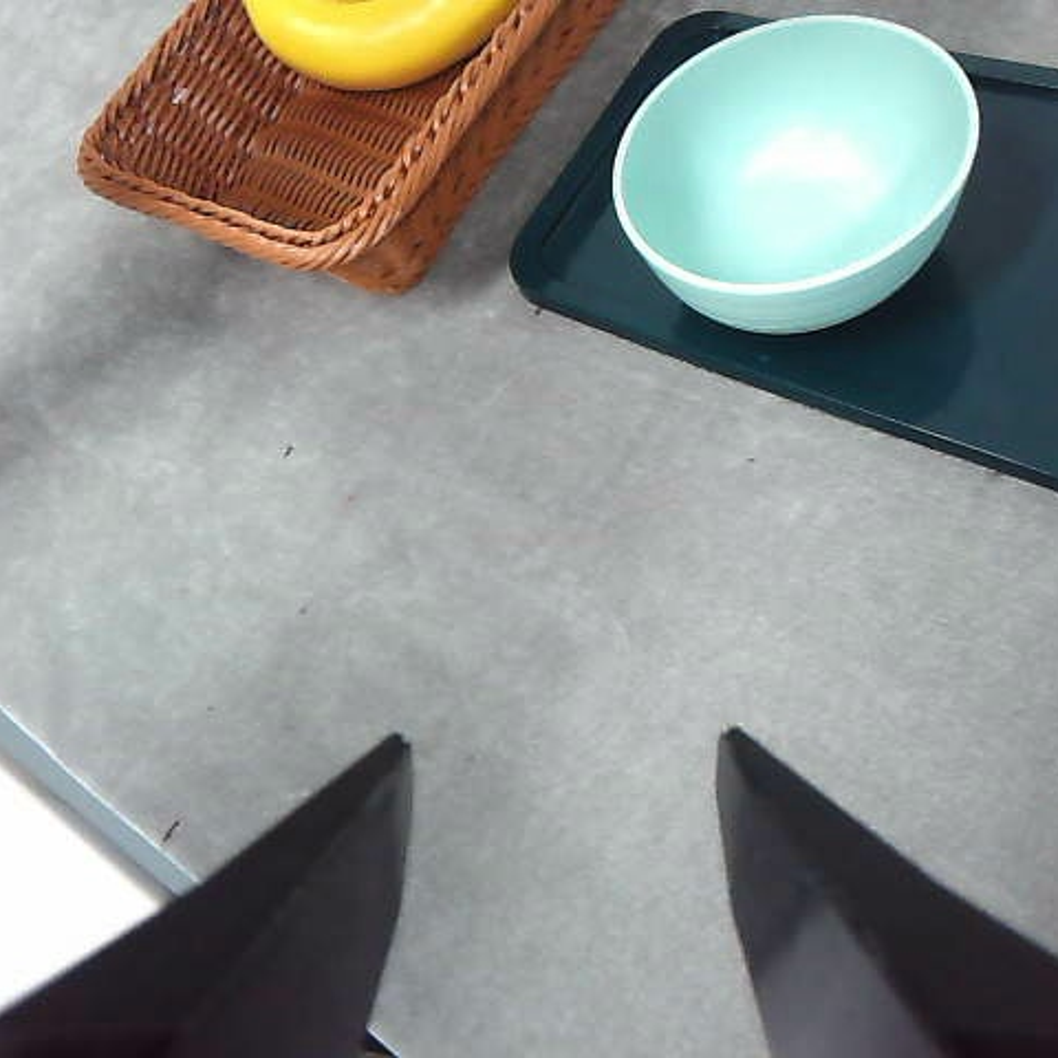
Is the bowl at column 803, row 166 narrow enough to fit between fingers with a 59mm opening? nope
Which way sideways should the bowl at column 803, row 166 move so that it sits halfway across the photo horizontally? left
